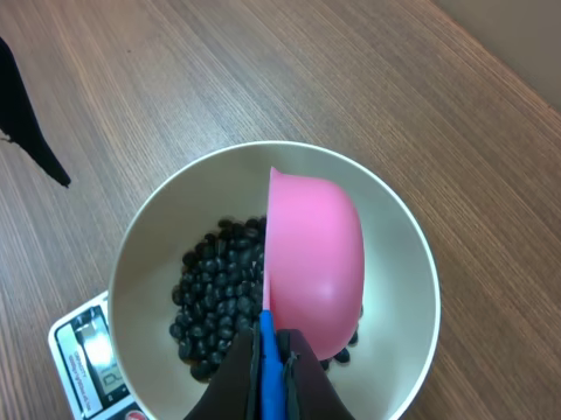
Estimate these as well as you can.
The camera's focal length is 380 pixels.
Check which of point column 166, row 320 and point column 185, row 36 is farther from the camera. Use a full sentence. Comparing how far point column 166, row 320 and point column 185, row 36 are from the camera, the farther is point column 185, row 36.
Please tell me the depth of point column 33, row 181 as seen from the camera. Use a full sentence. The range from the camera to point column 33, row 181 is 333 millimeters.
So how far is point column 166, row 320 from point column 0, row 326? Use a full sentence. From point column 166, row 320 to point column 0, row 326 it is 155 millimeters.
